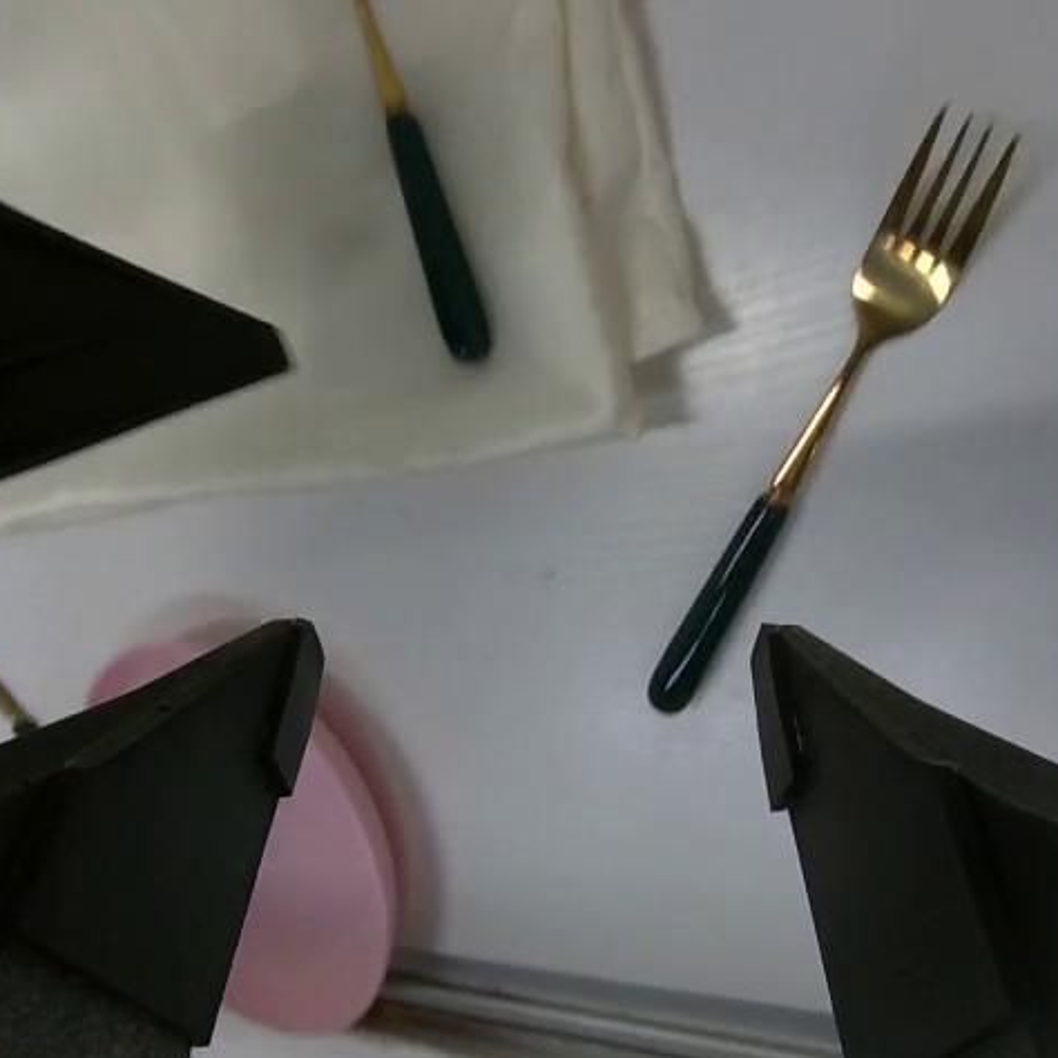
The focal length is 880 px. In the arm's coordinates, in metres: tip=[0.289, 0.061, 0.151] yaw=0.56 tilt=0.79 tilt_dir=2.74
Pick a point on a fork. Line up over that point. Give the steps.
Fork: pixel (916, 257)
Going straight down, the gripper lands at: (765, 501)
Gap right in the picture ~ 0.036 m
Gap up in the picture ~ 0.068 m
Picture right, in the arm's axes = (cos(yaw), sin(yaw)) = (cos(0.56), sin(0.56)) = (0.847, 0.531)
Picture up, in the arm's axes = (-sin(yaw), cos(yaw)) = (-0.531, 0.847)
Move = gap right * picture right + gap up * picture up = 0.036 * (0.847, 0.531) + 0.068 * (-0.531, 0.847) = (-0.006, 0.077) m
New position = tip + move = (0.289, 0.061) + (-0.006, 0.077) = (0.283, 0.138) m
Length of the move = sqrt((-0.006)**2 + 0.077**2) = 0.077 m
Already lined up (within 0.02 m)? 0.077 >= 0.02, so no
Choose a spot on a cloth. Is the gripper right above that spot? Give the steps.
Cloth: pixel (202, 139)
Going straight down, the gripper lands at: (765, 501)
Gap right in the picture ~ -0.224 m
Gap up in the picture ~ 0.118 m
Picture right, in the arm's axes = (cos(yaw), sin(yaw)) = (cos(0.56), sin(0.56)) = (0.847, 0.531)
Picture up, in the arm's axes = (-sin(yaw), cos(yaw)) = (-0.531, 0.847)
Move = gap right * picture right + gap up * picture up = -0.224 * (0.847, 0.531) + 0.118 * (-0.531, 0.847) = (-0.252, -0.019) m
New position = tip + move = (0.289, 0.061) + (-0.252, -0.019) = (0.037, 0.042) m
Length of the move = sqrt((-0.252)**2 + (-0.019)**2) = 0.253 m
Lined up (within 0.02 m)? 0.253 >= 0.02, so no
